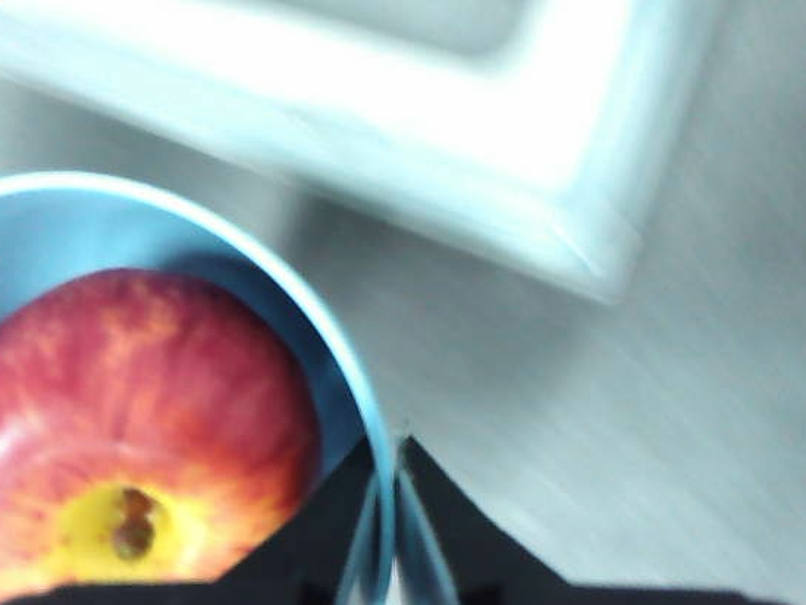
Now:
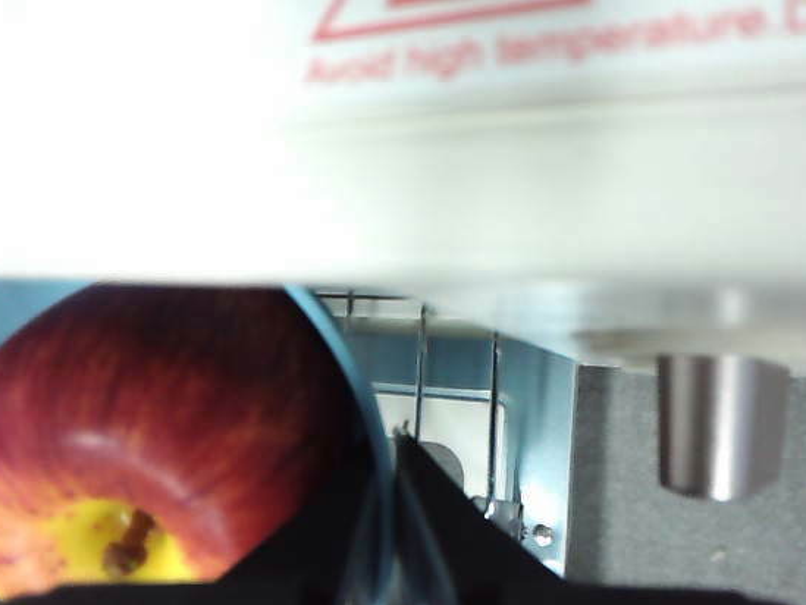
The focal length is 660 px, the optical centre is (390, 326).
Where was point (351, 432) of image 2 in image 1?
moved
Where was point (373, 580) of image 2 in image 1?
on the gripper
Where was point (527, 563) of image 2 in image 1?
on the gripper
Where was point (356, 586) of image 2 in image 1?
on the gripper
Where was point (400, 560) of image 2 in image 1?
on the gripper
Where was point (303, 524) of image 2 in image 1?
on the gripper
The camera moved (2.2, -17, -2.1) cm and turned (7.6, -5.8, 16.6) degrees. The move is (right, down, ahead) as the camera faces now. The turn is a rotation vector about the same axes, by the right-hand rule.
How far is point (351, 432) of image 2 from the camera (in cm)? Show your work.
Same point in image 1: it moved, so can't triangulate
Estimated depth: about 12.5 cm
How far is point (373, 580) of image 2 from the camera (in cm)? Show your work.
Same point in image 1: it moves with the camera, so can't triangulate
Estimated depth: about 10.9 cm
